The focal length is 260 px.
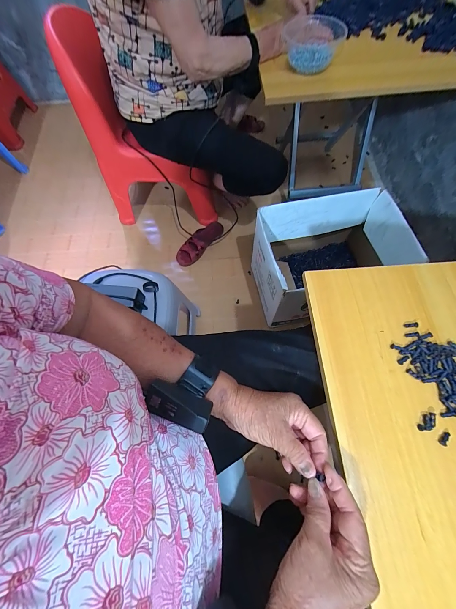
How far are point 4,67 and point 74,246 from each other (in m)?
0.900

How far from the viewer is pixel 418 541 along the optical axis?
0.875 feet

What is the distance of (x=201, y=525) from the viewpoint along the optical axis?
23.8 cm

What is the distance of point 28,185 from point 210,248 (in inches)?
34.52

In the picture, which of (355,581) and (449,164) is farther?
(449,164)

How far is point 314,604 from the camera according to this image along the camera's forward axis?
0.208 metres

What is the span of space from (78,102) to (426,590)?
3.593 feet

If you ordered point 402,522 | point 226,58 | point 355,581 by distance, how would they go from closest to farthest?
1. point 355,581
2. point 402,522
3. point 226,58

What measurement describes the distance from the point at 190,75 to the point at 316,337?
68.0 centimetres

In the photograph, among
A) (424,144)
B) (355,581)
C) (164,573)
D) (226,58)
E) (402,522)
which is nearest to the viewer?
(164,573)

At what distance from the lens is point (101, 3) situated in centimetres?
50.2

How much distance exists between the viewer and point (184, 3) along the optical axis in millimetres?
487

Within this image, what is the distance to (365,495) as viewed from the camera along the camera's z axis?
0.281 metres

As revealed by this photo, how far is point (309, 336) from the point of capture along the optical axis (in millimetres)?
379

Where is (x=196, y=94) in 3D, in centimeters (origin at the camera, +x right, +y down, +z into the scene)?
(-8.5, -56.6, 69.2)

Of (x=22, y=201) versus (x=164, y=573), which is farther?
(x=22, y=201)

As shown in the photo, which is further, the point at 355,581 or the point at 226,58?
the point at 226,58

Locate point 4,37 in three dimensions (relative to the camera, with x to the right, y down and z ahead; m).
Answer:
(-0.904, -1.078, 1.035)

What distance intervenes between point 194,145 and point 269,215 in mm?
293

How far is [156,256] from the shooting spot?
1.022 meters

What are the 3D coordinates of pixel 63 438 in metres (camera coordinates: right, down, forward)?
(-0.099, 0.080, 0.154)

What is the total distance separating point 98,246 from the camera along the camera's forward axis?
1.049m

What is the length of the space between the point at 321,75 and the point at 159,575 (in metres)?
0.895
